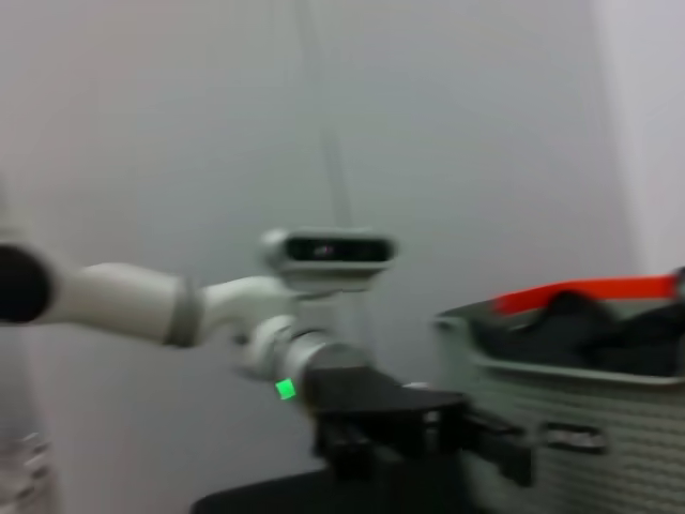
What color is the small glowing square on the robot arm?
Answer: Green
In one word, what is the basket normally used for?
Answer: Storage
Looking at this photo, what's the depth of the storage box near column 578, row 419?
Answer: around 48.0cm
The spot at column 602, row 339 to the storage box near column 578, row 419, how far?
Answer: around 11.2cm
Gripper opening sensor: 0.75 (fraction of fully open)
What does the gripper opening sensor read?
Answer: 0.75 of fully open
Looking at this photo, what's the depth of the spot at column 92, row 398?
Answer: around 75.6cm
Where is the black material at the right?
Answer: The black material is in the grey basket.
